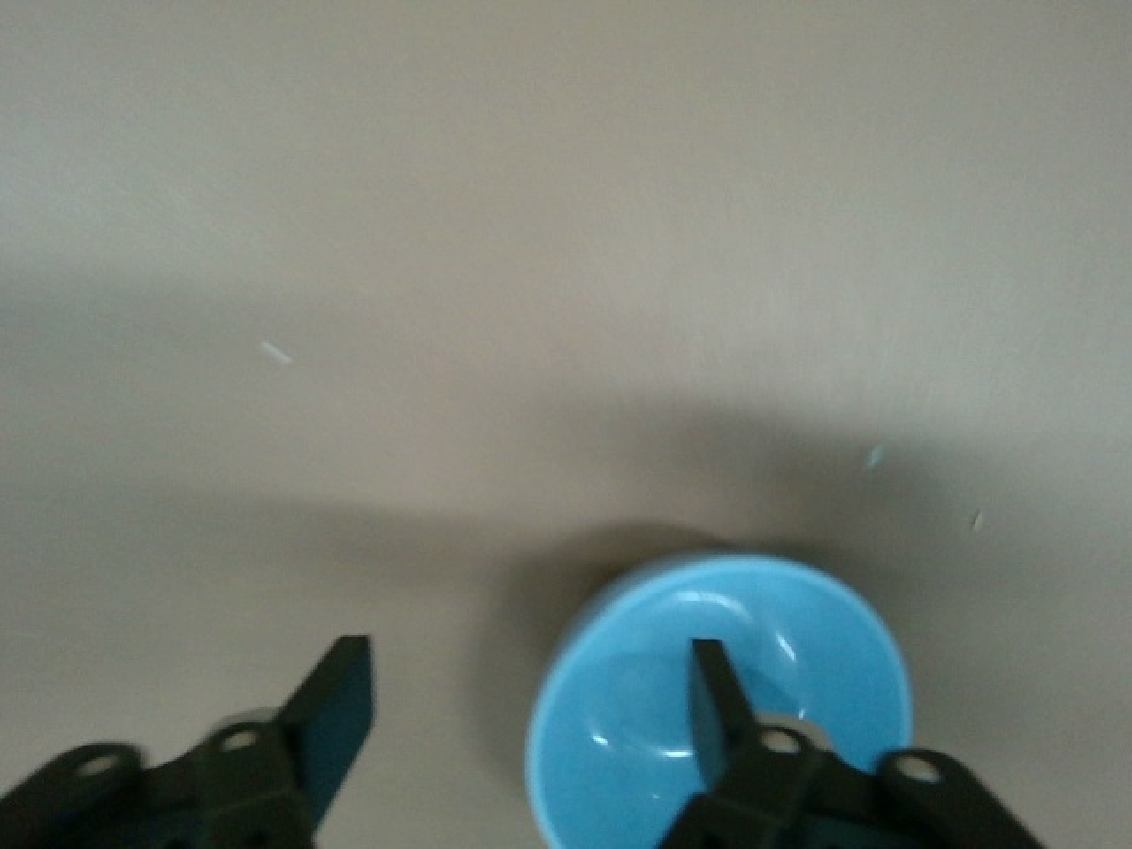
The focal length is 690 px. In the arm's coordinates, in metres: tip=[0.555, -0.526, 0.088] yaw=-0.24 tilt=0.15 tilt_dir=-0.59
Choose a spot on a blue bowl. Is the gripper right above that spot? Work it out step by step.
Blue bowl: pixel (611, 759)
Spot straight below the gripper: (507, 564)
Error right in the picture ≈ 0.032 m
Error up in the picture ≈ -0.065 m
Picture right, in the arm's axes = (cos(yaw), sin(yaw)) = (cos(-0.24), sin(-0.24)) = (0.971, -0.238)
Picture up, in the arm's axes = (-sin(yaw), cos(yaw)) = (0.238, 0.971)
Move = error right · picture right + error up · picture up = 0.032 · (0.971, -0.238) + (-0.065) · (0.238, 0.971) = (0.016, -0.071) m
Target = tip + move = (0.555, -0.526) + (0.016, -0.071) = (0.571, -0.597) m
Distance to move = √(0.016² + (-0.071)²) = 0.073 m
Lined up (within 0.02 m)? 0.073 ≥ 0.02, so no
